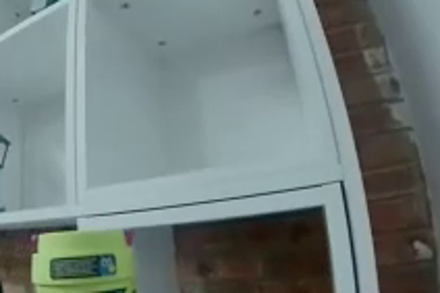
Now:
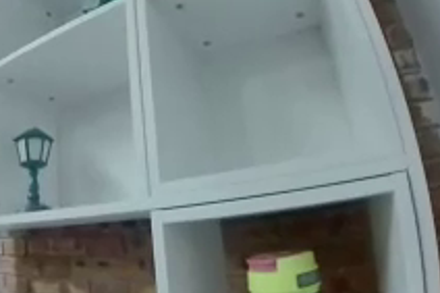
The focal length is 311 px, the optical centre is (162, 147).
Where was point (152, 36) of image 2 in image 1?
[92, 37]
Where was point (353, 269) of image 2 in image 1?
[314, 280]
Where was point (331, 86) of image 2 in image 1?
[289, 87]
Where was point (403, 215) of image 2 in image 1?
[338, 226]
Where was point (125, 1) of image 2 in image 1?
[69, 1]
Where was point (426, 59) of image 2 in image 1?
[397, 58]
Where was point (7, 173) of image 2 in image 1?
out of view
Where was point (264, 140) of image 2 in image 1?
[218, 144]
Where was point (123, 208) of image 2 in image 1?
[54, 214]
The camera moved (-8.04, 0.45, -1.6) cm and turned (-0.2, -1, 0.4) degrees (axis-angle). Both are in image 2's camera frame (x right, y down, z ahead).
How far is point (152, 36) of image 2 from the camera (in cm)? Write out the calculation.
Match in image 1: (92, 37)
Lens distortion: too large to triangulate
Depth ≈ 44.9 cm
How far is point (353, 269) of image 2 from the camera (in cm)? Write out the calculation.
Match in image 1: (314, 280)
Lens distortion: too large to triangulate
Depth ≈ 51.9 cm
